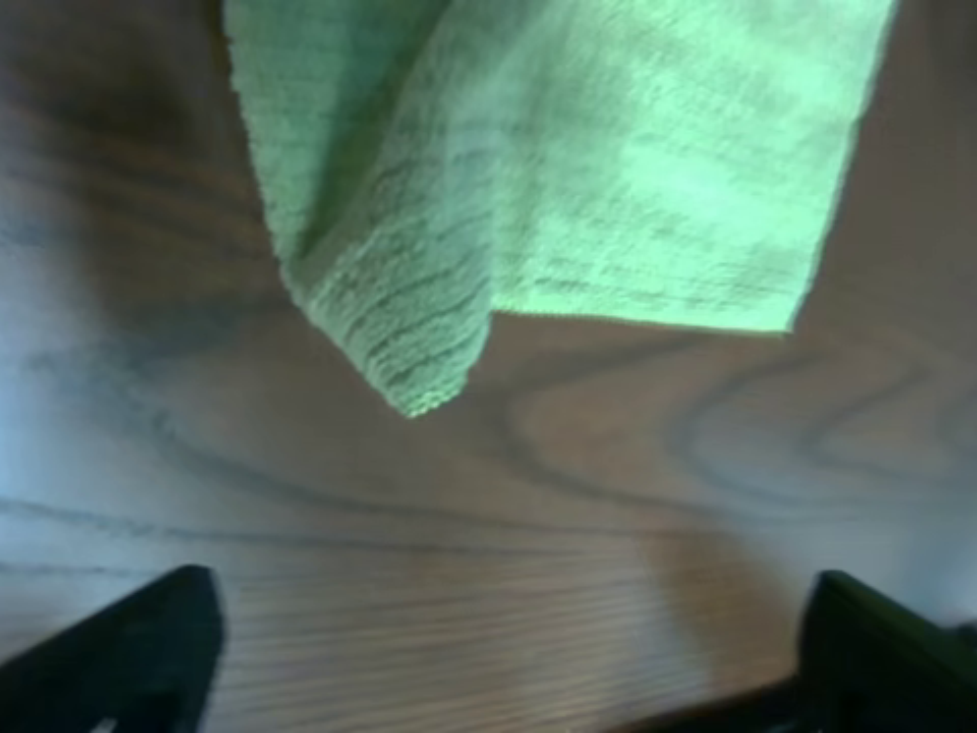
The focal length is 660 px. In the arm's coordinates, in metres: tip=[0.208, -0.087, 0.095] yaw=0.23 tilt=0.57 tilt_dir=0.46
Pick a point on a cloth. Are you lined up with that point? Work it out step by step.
Cloth: at (534, 155)
Spot straight below the gripper: (293, 376)
Offset right in the image: about 0.077 m
Offset up in the image: about 0.058 m
Image right, in the arm's axes = (cos(yaw), sin(yaw)) = (cos(0.23), sin(0.23)) = (0.974, 0.228)
Image up, in the arm's axes = (-sin(yaw), cos(yaw)) = (-0.228, 0.974)
Move = offset right * image right + offset up * image up = 0.077 * (0.974, 0.228) + 0.058 * (-0.228, 0.974) = (0.062, 0.074) m
Goal = tip + move = (0.208, -0.087) + (0.062, 0.074) = (0.270, -0.013) m
Length of the move = sqrt(0.062^2 + 0.074^2) = 0.097 m
Lined up (within 0.02 m)? 0.097 >= 0.02, so no
